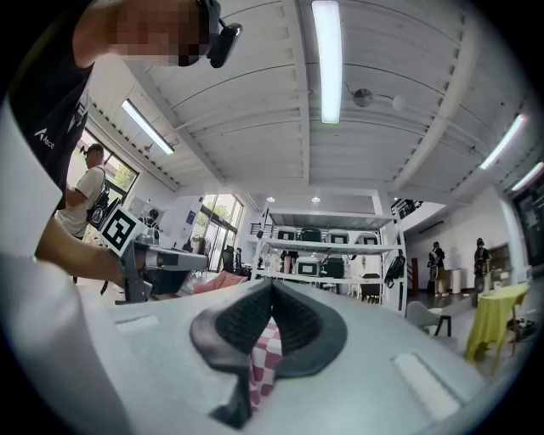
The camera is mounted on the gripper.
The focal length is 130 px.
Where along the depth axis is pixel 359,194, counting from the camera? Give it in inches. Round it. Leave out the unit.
95
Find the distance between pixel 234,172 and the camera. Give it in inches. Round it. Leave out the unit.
109
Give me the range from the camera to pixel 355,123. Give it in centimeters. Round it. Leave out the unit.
136
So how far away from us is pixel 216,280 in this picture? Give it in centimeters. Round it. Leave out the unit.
211
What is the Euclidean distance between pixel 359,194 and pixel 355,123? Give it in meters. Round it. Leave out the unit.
1.51
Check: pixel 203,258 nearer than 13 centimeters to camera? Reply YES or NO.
NO
